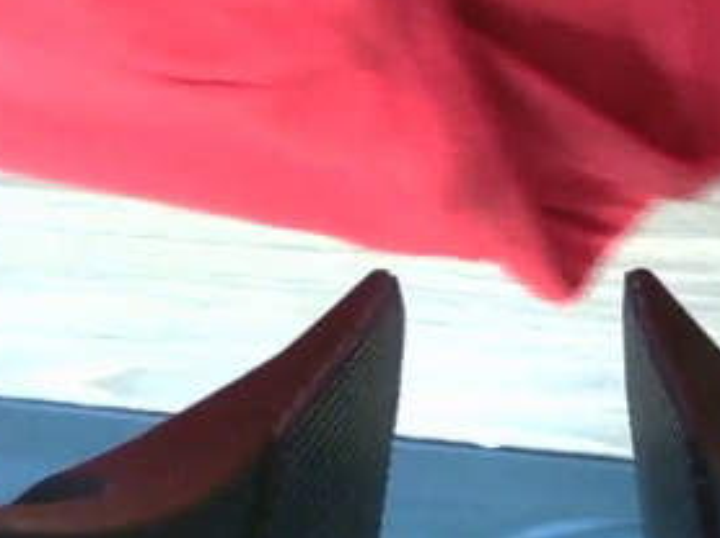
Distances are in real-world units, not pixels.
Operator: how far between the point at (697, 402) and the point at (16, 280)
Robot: approximately 213 mm
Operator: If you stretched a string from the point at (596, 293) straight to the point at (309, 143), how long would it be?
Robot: approximately 73 mm
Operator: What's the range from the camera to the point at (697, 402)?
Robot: approximately 91 mm
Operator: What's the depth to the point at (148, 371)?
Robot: approximately 300 mm
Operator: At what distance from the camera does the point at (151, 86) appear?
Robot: approximately 186 mm
